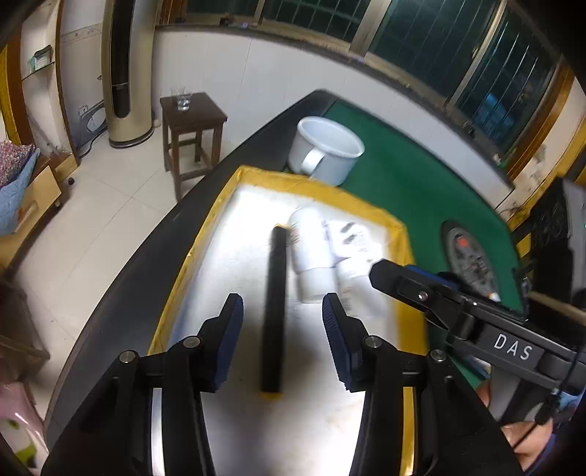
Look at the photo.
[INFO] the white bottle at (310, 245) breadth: 3.0 cm
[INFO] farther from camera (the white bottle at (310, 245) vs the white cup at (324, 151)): The white cup
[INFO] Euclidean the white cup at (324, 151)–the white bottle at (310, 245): 10.7 cm
